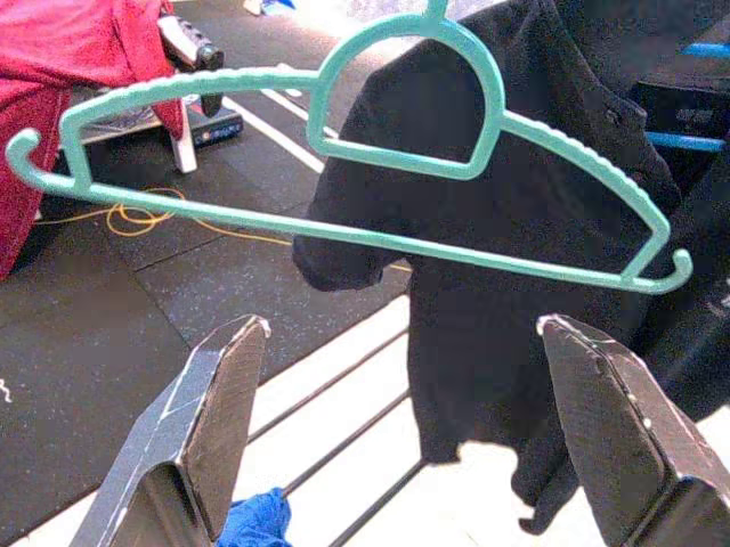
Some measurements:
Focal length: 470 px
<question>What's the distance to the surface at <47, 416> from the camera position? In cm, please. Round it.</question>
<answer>87 cm</answer>
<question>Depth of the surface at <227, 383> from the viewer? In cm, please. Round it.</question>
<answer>8 cm</answer>
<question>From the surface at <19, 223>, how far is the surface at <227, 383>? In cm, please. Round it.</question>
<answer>126 cm</answer>
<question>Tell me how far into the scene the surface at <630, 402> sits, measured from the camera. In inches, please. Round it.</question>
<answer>3 in</answer>
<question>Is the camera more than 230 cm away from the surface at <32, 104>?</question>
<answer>No</answer>
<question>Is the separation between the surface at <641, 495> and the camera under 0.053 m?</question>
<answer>No</answer>
